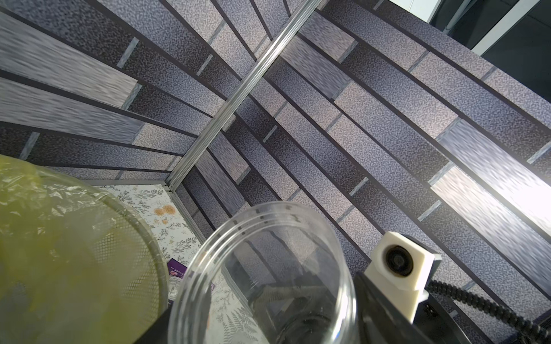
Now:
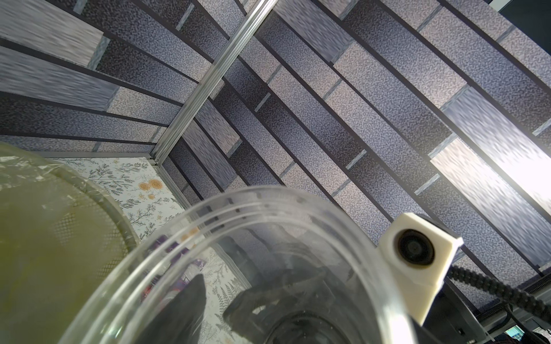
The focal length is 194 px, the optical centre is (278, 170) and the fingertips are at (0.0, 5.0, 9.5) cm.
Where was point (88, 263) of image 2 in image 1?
[121, 278]
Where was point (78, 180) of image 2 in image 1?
[119, 206]
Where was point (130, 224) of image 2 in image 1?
[157, 244]
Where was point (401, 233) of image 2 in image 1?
[388, 249]
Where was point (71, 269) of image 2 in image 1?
[107, 283]
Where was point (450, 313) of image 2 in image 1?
[444, 333]
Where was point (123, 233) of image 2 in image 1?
[152, 251]
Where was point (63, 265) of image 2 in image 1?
[100, 280]
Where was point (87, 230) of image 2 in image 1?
[123, 248]
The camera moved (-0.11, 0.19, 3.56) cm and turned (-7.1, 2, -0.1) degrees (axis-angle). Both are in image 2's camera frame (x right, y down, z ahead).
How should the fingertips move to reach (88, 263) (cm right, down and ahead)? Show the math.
Same point in image 1: (121, 278)
Lens distortion: small
Without the rotation = (121, 278) rotated by (7.1, -2, 0.1) degrees = (119, 251)
Shift in x = 119 - 88 = 31 px
Pixels from centre = 119 - 278 = -159 px
Depth = (focal length * move right - pixels from centre * move ahead) / shift = (194 * (-0.11) - (-159) * 3.56) / 31 = (-21.34 - (-566.04)) / 31 = 544.7 / 31 = 17.6 cm
Right of the camera ≈ -17.3 cm
Down from the camera ≈ 7.9 cm
Offset = (right, down, depth) - fingertips = (-17.3, 7.9, 17.6) - (0.0, 5.0, 9.5) = (-17.3, 2.9, 8.1) cm
Between the fingers? no
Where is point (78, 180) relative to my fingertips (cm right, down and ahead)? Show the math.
Same point in image 1: (119, 206)
Lens distortion: small
Without the rotation = (119, 206) rotated by (7.1, -2, 0.1) degrees = (110, 182)
Shift in x = 110 - 78 = 32 px
Pixels from centre = 110 - 278 = -168 px
Depth = (focal length * move right - pixels from centre * move ahead) / shift = (194 * (-0.11) - (-168) * 3.56) / 32 = (-21.34 - (-598.08)) / 32 = 576.74 / 32 = 18.0 cm
Right of the camera = (x - centre x) * depth / focal length = (78 - 278) * 18.0 / 194 = -18.6 cm
Down from the camera = (y - centre y) * depth / focal length = (180 - 170) * 18.0 / 194 = 0.9 cm
Offset = (right, down, depth) - fingertips = (-18.6, 0.9, 18.0) - (0.0, 5.0, 9.5) = (-18.6, -4.1, 8.5) cm
Between the fingers? no
